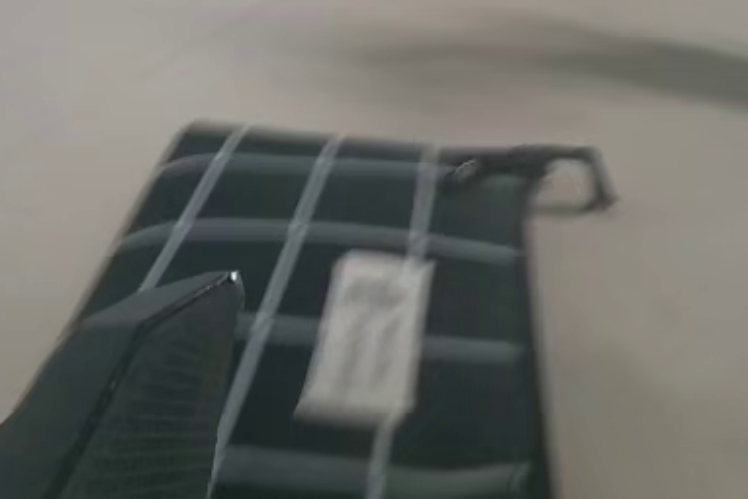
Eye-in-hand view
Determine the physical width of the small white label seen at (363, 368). approximately 3 centimeters
